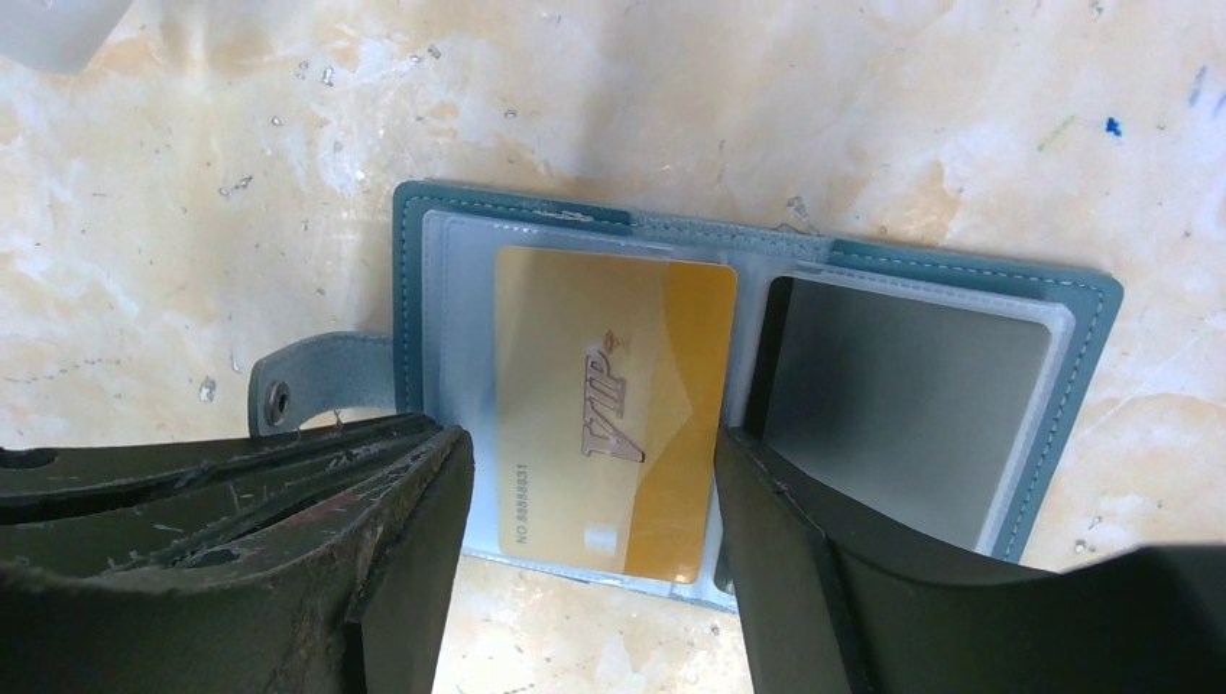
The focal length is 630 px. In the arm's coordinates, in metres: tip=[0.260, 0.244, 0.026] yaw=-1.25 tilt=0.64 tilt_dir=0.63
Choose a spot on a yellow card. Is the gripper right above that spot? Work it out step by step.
Yellow card: at (615, 321)
Going straight down, the gripper lands at: (597, 435)
Offset right in the image ≈ 0.003 m
Offset up in the image ≈ 0.028 m
Image right, in the arm's axes = (cos(yaw), sin(yaw)) = (cos(-1.25), sin(-1.25)) = (0.315, -0.949)
Image up, in the arm's axes = (-sin(yaw), cos(yaw)) = (0.949, 0.315)
Move = offset right * image right + offset up * image up = 0.003 * (0.315, -0.949) + 0.028 * (0.949, 0.315) = (0.028, 0.006) m
New position = tip + move = (0.260, 0.244) + (0.028, 0.006) = (0.288, 0.250) m
Length of the move = sqrt(0.028^2 + 0.006^2) = 0.029 m
Lined up (within 0.02 m)? 0.029 >= 0.02, so no
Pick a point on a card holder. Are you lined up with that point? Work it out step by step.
Card holder: at (912, 354)
Going straight down, the gripper lands at: (597, 435)
Offset right in the image ≈ 0.069 m
Offset up in the image ≈ 0.023 m
Image right, in the arm's axes = (cos(yaw), sin(yaw)) = (cos(-1.25), sin(-1.25)) = (0.315, -0.949)
Image up, in the arm's axes = (-sin(yaw), cos(yaw)) = (0.949, 0.315)
Move = offset right * image right + offset up * image up = 0.069 * (0.315, -0.949) + 0.023 * (0.949, 0.315) = (0.044, -0.058) m
New position = tip + move = (0.260, 0.244) + (0.044, -0.058) = (0.304, 0.186) m
Length of the move = sqrt(0.044^2 + (-0.058)^2) = 0.073 m
Lined up (within 0.02 m)? 0.073 >= 0.02, so no
